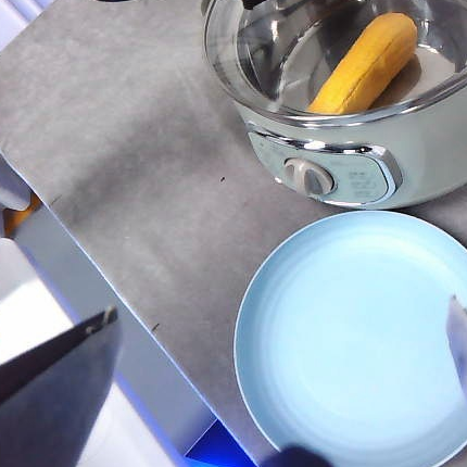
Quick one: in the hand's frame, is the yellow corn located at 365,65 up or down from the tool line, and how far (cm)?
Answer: 5.1 cm up.
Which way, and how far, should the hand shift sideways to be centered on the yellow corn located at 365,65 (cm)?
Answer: 6.1 cm to the right.
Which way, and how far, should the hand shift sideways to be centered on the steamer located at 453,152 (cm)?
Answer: 11.4 cm to the right.
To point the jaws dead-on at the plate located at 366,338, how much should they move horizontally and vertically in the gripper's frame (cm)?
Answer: 6.1 cm to the right and 14.3 cm down.
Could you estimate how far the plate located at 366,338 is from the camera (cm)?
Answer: Approximately 37.5 cm.
